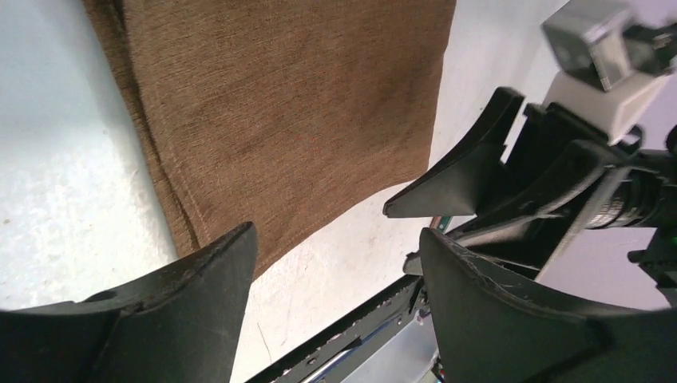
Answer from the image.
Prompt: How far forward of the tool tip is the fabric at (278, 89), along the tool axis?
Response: 9.1 centimetres

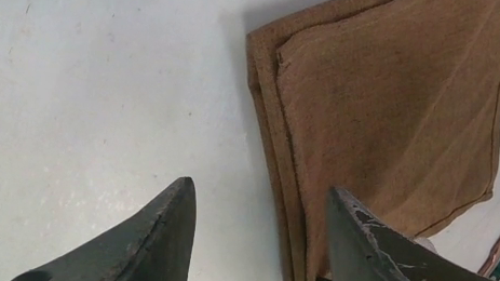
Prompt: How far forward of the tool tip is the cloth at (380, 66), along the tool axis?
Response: 14.1 centimetres

